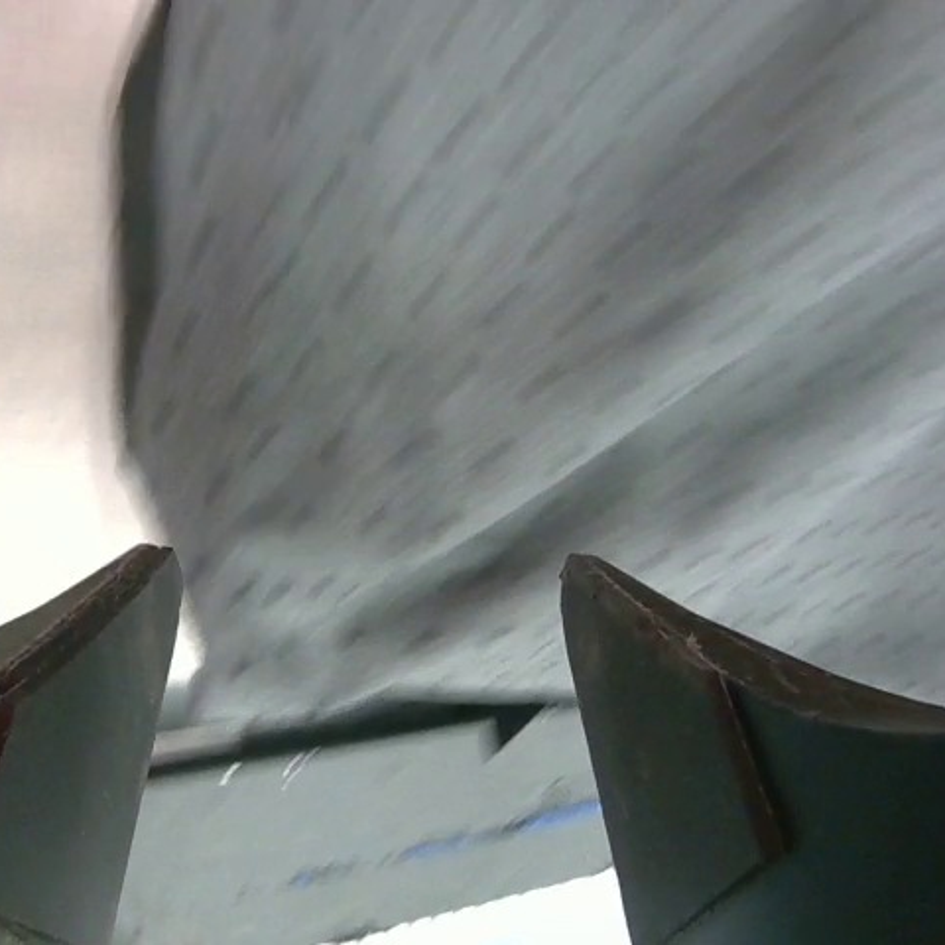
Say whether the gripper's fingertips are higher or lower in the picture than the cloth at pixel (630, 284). lower
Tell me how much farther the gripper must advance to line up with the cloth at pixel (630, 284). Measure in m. 0.117 metres
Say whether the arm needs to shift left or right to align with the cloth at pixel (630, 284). right
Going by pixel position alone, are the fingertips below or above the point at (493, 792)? above
